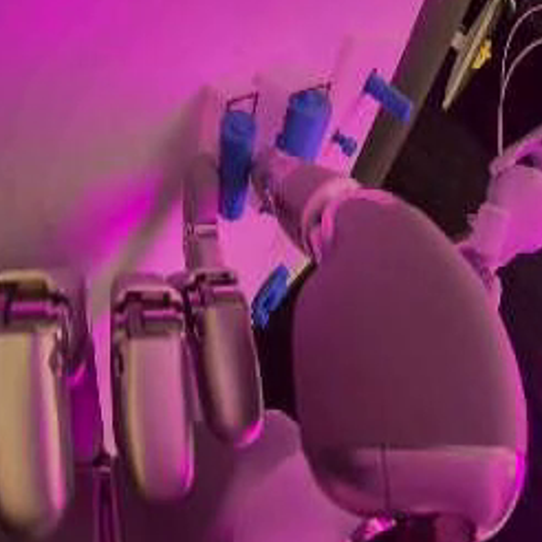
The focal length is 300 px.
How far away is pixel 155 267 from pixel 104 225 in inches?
1.82

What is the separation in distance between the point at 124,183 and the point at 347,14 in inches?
6.10

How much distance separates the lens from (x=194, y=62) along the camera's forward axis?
9.9 cm

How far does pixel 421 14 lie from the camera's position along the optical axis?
0.258 meters

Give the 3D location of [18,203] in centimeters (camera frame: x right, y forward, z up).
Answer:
(-8.1, 7.3, 1.6)

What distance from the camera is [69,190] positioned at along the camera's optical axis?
0.087m

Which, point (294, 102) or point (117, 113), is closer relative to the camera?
point (117, 113)

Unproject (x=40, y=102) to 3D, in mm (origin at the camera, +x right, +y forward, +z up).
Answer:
(-66, 63, 37)

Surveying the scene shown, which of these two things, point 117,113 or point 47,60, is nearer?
point 47,60

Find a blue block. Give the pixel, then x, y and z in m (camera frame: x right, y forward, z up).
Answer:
[236, 157], at (-0.014, 0.114, 0.036)

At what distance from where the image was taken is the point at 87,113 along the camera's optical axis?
0.078 m

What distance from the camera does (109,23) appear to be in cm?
6.6

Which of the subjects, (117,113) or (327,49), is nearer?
(117,113)

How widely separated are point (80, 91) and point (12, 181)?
3.1cm

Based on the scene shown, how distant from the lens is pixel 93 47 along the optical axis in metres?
0.067

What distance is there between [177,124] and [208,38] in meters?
0.031

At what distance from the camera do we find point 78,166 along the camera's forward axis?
8.5cm

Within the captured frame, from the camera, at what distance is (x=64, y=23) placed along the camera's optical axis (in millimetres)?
56
